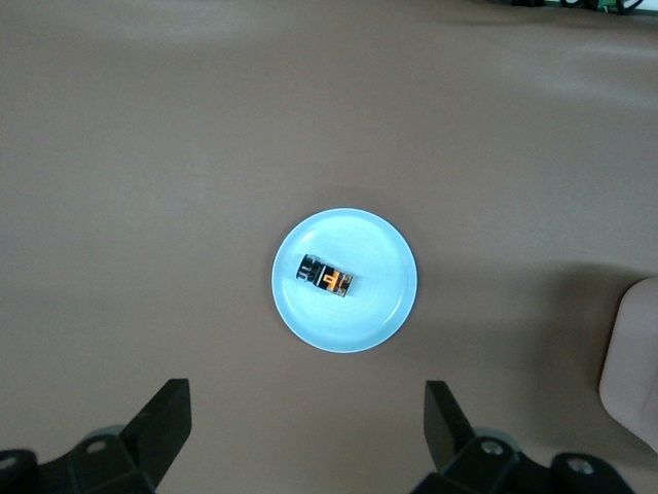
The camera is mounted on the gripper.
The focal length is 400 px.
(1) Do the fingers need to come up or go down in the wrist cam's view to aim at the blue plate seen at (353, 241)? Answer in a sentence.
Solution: Go up.
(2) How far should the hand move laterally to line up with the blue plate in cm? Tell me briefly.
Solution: 3.7 centimetres to the right, roughly.
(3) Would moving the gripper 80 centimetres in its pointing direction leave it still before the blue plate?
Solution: No.
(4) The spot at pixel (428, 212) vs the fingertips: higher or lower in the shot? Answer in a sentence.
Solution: In the shot, the spot at pixel (428, 212) appears higher than the fingertips.
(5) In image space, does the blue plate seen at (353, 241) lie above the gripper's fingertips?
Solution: Yes.
